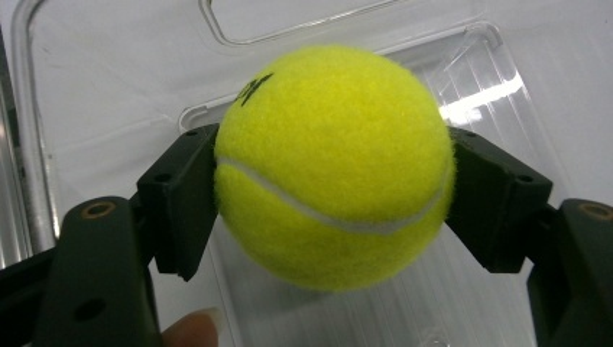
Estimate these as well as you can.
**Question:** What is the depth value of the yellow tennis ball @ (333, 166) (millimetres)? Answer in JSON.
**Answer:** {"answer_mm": 74}

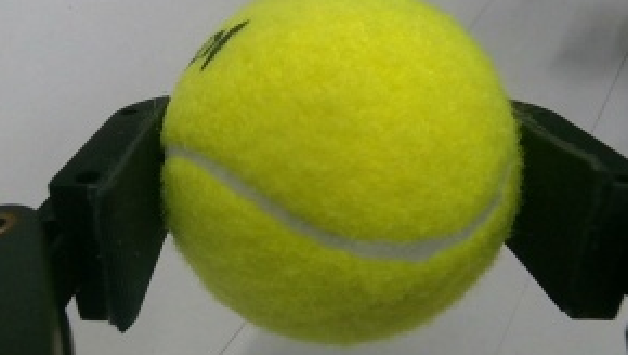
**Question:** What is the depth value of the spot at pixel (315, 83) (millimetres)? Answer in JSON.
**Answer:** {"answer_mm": 75}

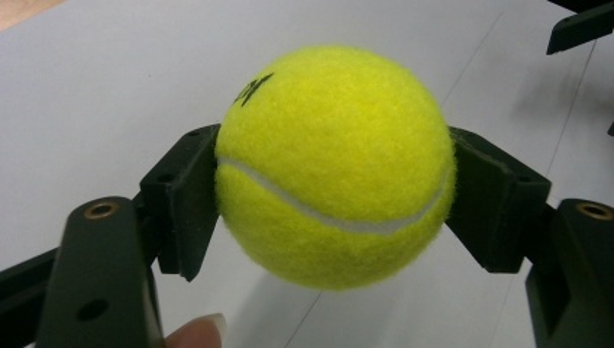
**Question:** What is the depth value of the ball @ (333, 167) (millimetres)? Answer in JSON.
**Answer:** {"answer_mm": 73}

